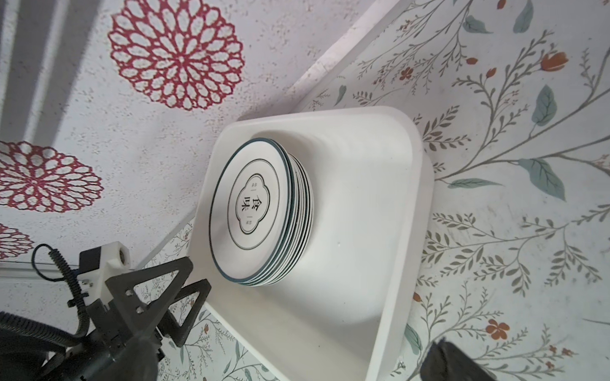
<question>Depth reading at the surface at (433, 25), in inches? Answer in a sentence.</question>
<answer>The image puts the surface at (433, 25) at a depth of 12.5 in.</answer>
<question>Quick one: depth of the surface at (291, 332), in inches? Answer in a sentence.</question>
<answer>The distance between the camera and the surface at (291, 332) comes out to 13.5 in.</answer>
<question>please estimate depth for the surface at (195, 56)
(in inches) Tell me briefly.</question>
<answer>The surface at (195, 56) sits 15.6 in from the camera.</answer>
<question>Tell me if the surface at (430, 97) is beyond 7 in from the camera.</question>
<answer>yes</answer>
<question>Which is nearest the camera out of the surface at (257, 191) and the surface at (97, 314)? Answer in a sentence.</question>
<answer>Between the surface at (257, 191) and the surface at (97, 314), the lens is nearest to the surface at (97, 314).</answer>
<question>Report the depth value at the surface at (275, 68). (in inches) Answer in a sentence.</question>
<answer>The surface at (275, 68) lies at roughly 17.2 in from the camera.</answer>
<question>what's the real distance the surface at (291, 332) to the surface at (433, 25)
(in inches) Answer in a sentence.</question>
<answer>The straight-line distance between the surface at (291, 332) and the surface at (433, 25) is 14.4 in.</answer>
